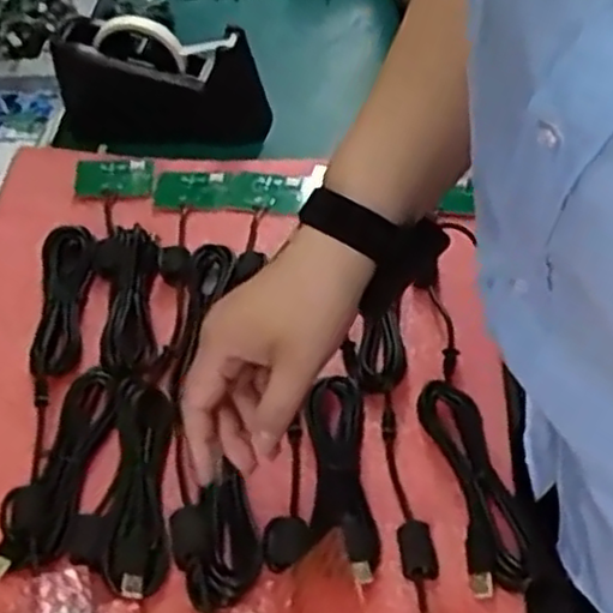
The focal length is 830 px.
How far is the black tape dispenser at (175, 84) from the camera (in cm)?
80.3
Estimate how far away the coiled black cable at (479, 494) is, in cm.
54.5
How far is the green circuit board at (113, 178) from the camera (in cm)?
76.7
